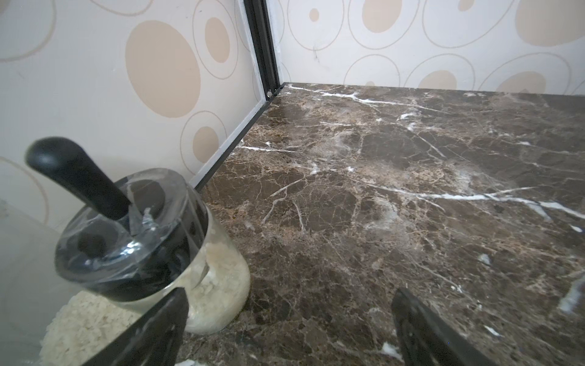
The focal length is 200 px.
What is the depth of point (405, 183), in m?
0.222
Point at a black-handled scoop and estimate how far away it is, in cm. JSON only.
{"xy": [76, 178], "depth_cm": 7.8}
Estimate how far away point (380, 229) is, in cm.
19.3
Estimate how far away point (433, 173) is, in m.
0.224
